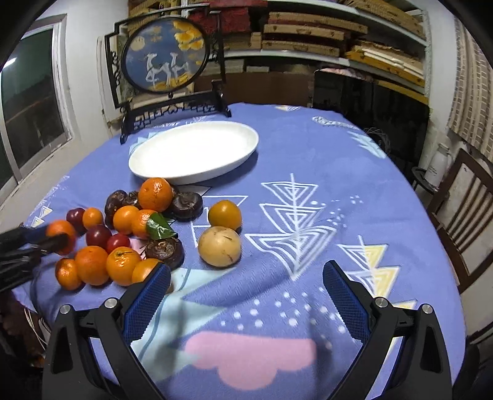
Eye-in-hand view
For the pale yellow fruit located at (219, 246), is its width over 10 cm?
No.

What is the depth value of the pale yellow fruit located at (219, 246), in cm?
17.0 cm from the camera.

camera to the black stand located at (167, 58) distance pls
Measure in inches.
I'd estimate 17.3 in.

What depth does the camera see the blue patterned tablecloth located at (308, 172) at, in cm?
The camera is 30.8 cm from the blue patterned tablecloth located at (308, 172).

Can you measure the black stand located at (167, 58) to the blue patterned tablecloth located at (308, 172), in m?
Looks like 0.593 m.

